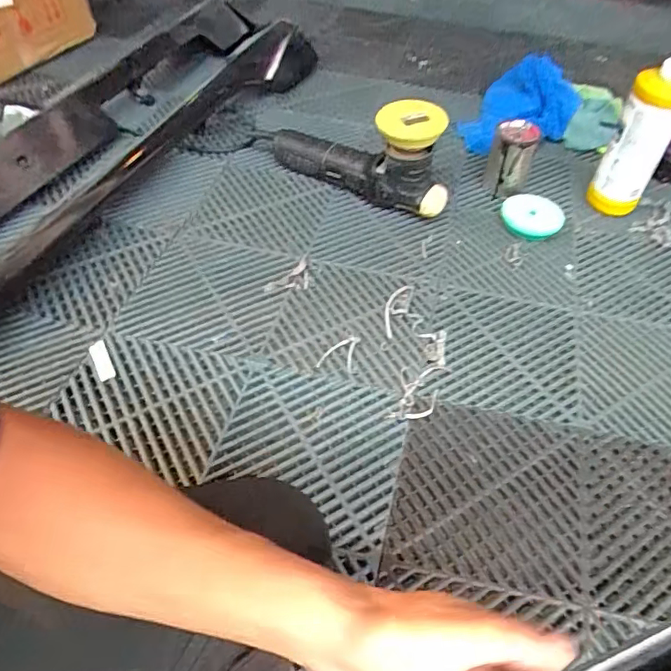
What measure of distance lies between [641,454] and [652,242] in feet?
1.334

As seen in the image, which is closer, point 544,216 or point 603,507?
point 603,507

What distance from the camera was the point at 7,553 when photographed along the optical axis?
30.3cm

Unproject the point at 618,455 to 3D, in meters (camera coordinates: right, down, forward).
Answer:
(0.324, 0.137, 0.551)

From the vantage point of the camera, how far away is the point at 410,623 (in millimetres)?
247

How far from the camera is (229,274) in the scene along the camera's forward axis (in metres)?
0.751

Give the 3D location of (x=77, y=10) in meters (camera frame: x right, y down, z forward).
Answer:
(-0.555, -0.709, 1.226)

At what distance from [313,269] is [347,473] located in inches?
12.82

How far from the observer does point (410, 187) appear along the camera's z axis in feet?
2.646

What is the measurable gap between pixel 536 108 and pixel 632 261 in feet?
1.329

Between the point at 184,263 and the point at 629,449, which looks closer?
the point at 629,449

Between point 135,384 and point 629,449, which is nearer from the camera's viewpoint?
point 629,449

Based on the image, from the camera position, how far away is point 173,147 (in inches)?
38.15

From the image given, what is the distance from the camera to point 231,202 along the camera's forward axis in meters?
0.879

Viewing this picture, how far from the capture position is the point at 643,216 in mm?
837

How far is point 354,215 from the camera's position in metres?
0.836

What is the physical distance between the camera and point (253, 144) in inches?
38.26

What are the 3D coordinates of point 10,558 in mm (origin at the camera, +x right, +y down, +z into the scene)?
(-180, 126, 304)

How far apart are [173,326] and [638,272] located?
681 millimetres

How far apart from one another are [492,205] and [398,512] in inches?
22.42

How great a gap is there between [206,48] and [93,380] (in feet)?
2.946

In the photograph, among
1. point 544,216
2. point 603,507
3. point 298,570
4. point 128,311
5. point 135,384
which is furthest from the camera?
point 544,216

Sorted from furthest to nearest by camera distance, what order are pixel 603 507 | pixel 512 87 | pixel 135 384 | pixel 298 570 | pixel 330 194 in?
pixel 512 87 > pixel 330 194 > pixel 135 384 > pixel 603 507 > pixel 298 570
